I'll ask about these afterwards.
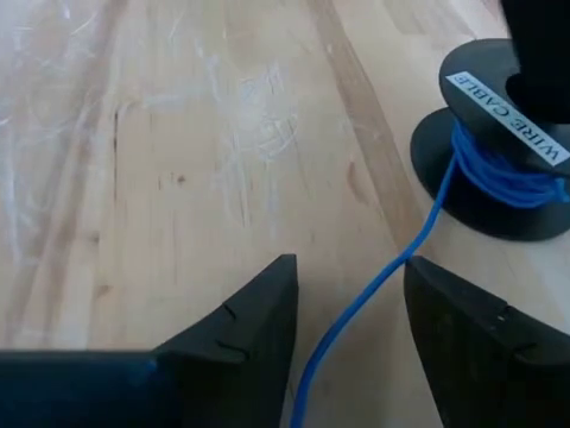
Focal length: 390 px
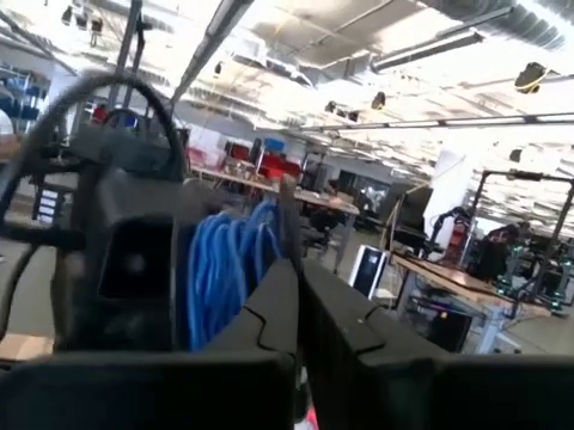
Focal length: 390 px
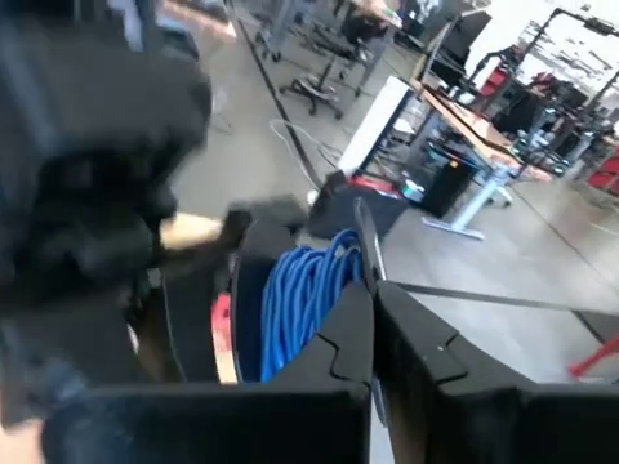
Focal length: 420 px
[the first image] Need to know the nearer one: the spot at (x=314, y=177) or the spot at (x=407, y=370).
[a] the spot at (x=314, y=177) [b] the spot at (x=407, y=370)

[b]

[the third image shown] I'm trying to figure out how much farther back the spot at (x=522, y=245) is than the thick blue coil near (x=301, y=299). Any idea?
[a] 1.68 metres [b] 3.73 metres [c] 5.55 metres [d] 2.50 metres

[b]

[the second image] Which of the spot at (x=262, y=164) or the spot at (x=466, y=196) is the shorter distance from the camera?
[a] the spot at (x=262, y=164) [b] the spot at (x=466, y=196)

[b]

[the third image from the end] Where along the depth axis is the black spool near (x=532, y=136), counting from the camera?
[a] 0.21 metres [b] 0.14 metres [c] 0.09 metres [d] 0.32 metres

[c]

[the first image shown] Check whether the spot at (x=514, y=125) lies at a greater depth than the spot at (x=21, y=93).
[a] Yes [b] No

[b]

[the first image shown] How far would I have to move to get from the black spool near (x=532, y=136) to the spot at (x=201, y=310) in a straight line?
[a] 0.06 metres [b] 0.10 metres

[b]

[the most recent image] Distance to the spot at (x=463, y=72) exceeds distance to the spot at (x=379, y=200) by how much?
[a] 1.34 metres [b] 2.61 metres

[a]

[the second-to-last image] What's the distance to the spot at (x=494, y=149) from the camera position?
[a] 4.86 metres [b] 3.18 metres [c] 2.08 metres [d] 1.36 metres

[a]

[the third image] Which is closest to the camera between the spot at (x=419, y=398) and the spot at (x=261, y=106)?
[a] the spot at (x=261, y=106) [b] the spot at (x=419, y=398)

[b]

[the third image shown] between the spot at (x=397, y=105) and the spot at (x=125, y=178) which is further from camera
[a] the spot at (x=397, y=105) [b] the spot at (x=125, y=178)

[a]

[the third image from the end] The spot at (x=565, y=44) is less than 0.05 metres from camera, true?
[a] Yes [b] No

[b]

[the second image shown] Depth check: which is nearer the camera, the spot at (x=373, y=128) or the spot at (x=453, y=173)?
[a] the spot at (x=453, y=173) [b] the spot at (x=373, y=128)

[a]

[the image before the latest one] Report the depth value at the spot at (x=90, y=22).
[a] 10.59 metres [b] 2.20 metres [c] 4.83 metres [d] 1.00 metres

[c]

